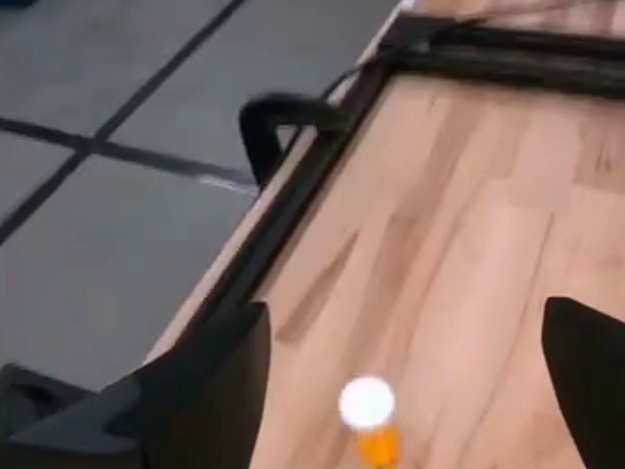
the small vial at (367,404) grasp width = 2.0 cm
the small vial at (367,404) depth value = 26.7 cm
